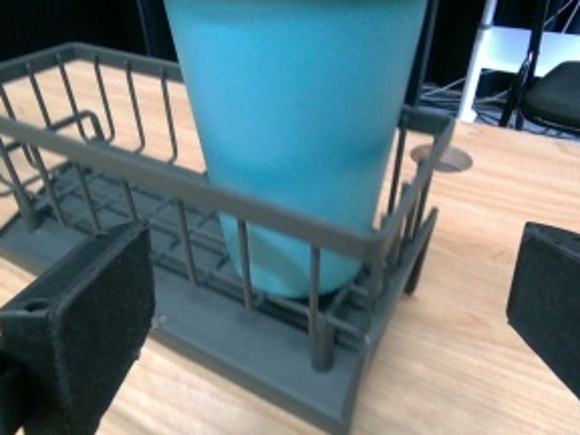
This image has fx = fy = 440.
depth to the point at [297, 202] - 139 millimetres
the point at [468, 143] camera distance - 383 millimetres
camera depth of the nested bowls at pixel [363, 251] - nested bowls not visible
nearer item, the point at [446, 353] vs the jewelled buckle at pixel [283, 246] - jewelled buckle not visible
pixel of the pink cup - not in view
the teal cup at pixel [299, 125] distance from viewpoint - 121 millimetres
